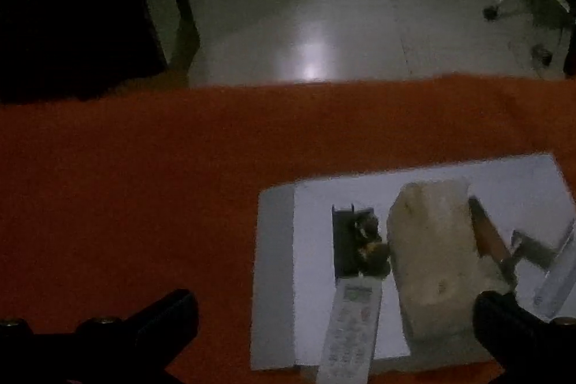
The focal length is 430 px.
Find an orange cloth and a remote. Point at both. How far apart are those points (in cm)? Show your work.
Orange cloth: pixel (56, 216), depth ≈ 54.6 cm
Remote: pixel (345, 357), depth ≈ 40.8 cm
Difference across the image ≈ 44.5 cm
Depth difference = 54.6 - 40.8 = 13.8 cm
Straight-line distance = √(difference across the image² + depth difference²) = √(44.5² + 13.8²) = 46.6 cm
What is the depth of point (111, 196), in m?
0.564
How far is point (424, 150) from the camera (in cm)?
58.3
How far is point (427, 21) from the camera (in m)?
1.639
